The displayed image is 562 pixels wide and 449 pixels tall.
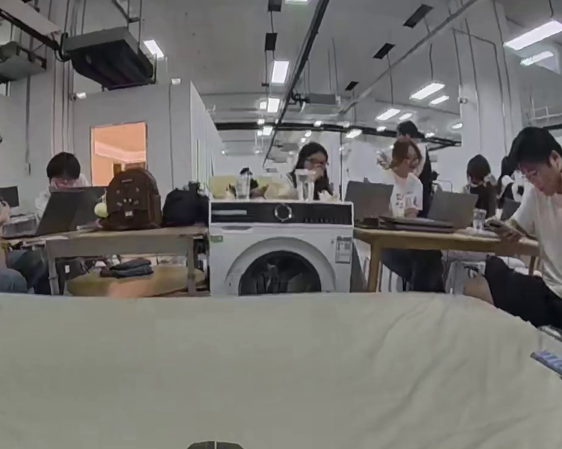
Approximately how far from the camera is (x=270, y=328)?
0.720 m

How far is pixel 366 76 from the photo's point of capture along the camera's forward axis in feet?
27.367

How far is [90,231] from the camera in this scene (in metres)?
1.317

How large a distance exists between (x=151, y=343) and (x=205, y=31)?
314.37 inches

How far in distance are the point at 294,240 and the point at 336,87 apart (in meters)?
7.910

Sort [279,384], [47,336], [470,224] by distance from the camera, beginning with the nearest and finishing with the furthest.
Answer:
1. [279,384]
2. [47,336]
3. [470,224]

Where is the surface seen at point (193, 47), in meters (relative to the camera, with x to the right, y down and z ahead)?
(-1.798, -4.162, 7.218)

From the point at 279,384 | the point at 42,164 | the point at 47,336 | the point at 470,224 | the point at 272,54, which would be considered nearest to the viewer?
the point at 279,384

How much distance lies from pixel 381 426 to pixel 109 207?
1.297 m

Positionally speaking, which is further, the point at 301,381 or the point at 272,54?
the point at 272,54

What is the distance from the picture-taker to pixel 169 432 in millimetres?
340

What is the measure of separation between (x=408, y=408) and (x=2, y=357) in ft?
2.316

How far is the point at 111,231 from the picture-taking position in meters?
1.322

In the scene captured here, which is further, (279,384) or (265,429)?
(279,384)

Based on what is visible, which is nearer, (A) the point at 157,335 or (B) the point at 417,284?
(A) the point at 157,335

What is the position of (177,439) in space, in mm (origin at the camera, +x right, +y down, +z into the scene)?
(-114, 247, 329)

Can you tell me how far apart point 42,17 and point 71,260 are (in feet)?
12.440

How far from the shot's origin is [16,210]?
450.8 cm

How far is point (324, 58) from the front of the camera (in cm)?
809.1

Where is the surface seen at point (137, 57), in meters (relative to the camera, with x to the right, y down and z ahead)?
(-2.206, -2.895, 5.059)

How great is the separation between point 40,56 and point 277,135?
527.5 cm

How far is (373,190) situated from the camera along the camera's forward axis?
5.632ft

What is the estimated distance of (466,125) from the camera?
239.08 inches
